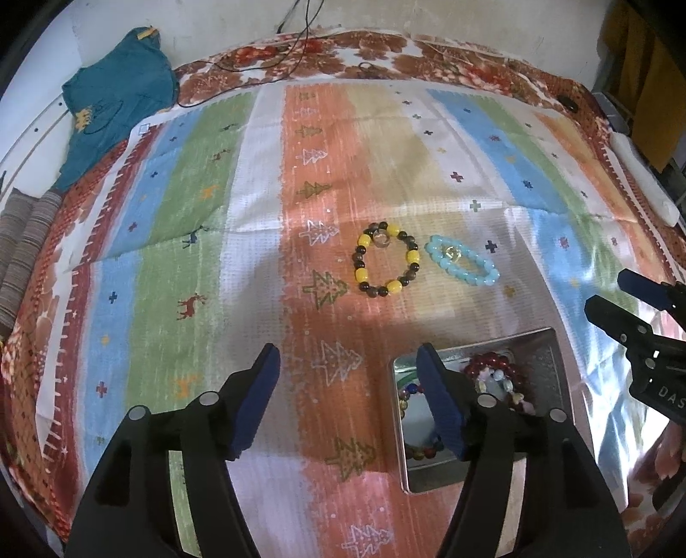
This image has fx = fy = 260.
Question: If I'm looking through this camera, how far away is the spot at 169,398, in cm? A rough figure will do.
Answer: 18

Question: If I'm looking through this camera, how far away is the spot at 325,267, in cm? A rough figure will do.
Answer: 25

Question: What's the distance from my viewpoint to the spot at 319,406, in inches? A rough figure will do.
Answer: 8

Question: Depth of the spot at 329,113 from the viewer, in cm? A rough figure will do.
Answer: 38

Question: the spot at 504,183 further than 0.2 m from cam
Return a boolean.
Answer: True

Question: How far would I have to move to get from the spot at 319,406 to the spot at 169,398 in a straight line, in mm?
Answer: 141

